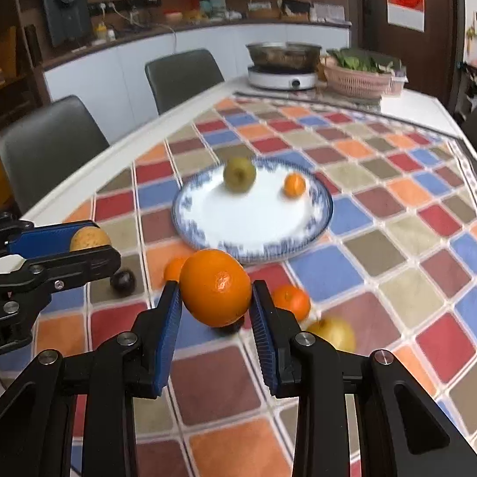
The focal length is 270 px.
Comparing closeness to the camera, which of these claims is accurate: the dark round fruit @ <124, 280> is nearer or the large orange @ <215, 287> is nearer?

The large orange is nearer

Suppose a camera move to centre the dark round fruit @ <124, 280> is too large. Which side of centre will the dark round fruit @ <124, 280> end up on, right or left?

Right

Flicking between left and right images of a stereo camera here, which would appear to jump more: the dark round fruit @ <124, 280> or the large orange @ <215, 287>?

The large orange

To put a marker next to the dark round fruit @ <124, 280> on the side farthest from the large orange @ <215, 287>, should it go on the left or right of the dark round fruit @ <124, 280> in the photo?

Left

